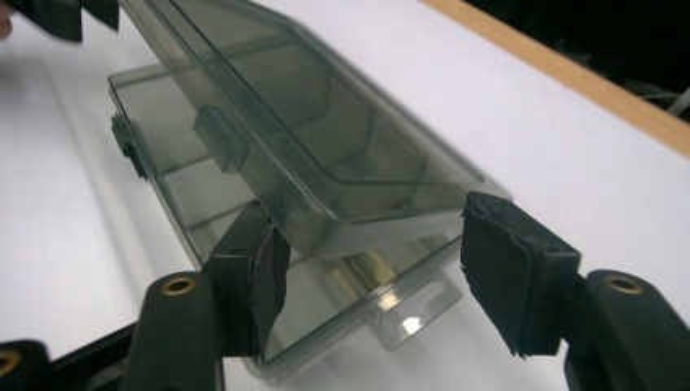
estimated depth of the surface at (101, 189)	0.21 metres
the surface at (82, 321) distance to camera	0.16 metres
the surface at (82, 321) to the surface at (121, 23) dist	0.28 metres
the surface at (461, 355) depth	0.17 metres
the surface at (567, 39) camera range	1.70 metres
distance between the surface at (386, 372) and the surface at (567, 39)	2.05 metres
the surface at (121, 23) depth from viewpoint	0.32 metres
